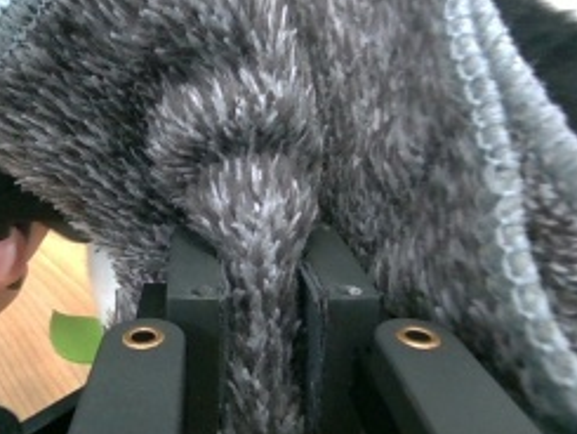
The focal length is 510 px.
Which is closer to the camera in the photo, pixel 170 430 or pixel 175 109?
pixel 170 430

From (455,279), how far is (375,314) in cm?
1.3

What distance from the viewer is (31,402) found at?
26.4 centimetres

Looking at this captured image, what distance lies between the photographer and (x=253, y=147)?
0.275ft

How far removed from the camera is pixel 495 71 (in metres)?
0.08

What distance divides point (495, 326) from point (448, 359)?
1.1cm

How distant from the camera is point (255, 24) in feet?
0.27

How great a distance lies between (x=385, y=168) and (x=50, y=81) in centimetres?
5.7

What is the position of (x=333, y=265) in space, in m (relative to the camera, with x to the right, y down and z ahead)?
(0.007, 0.008, 0.084)

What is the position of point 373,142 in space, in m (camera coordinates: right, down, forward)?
(0.014, -0.012, 0.089)

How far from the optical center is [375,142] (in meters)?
0.09

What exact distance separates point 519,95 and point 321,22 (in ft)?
0.11

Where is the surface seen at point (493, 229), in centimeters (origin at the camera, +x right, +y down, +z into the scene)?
(2.8, 0.2, 7.7)

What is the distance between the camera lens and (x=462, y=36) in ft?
0.26

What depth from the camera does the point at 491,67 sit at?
0.08m

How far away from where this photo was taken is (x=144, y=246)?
0.09m

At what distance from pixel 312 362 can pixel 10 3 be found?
0.07m

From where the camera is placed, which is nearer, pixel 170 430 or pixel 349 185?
pixel 170 430

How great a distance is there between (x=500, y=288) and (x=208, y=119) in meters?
0.05

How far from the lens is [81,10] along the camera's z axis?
0.08m

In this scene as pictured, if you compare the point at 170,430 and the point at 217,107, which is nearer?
the point at 170,430
